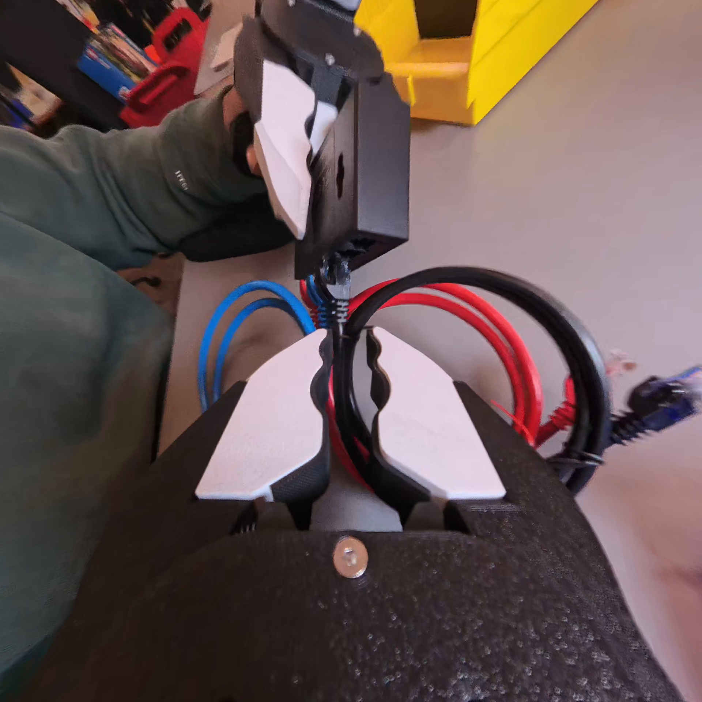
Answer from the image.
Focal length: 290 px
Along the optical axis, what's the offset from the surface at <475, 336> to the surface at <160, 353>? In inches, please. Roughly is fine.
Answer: by 4 inches
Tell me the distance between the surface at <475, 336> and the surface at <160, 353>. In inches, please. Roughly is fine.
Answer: Roughly 12 inches.
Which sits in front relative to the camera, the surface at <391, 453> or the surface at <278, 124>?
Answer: That would be the surface at <391, 453>.
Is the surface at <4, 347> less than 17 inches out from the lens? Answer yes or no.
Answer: Yes.
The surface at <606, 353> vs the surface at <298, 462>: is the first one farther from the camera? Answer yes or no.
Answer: Yes.
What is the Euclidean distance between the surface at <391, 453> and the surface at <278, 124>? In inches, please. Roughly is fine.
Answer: About 6 inches.
